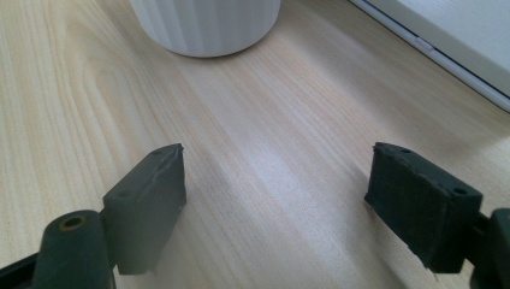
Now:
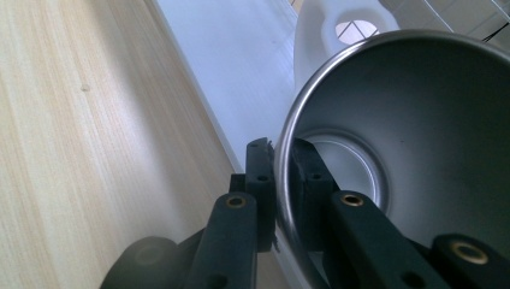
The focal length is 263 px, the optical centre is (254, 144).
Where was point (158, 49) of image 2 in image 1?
out of view
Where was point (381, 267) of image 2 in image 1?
on the gripper
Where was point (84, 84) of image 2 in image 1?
out of view
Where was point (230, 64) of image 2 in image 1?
out of view
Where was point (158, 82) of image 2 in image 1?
out of view
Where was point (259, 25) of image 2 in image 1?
out of view
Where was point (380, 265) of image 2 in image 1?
on the gripper
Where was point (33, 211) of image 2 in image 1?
[133, 16]
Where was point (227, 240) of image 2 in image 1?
on the gripper
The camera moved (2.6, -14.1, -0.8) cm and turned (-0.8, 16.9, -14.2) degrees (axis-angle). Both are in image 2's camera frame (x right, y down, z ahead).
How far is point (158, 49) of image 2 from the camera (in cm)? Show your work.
Same point in image 1: out of view, so can't triangulate
Estimated depth: about 22.4 cm
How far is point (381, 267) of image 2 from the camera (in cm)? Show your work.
Same point in image 1: it moves with the camera, so can't triangulate
Estimated depth: about 4.7 cm
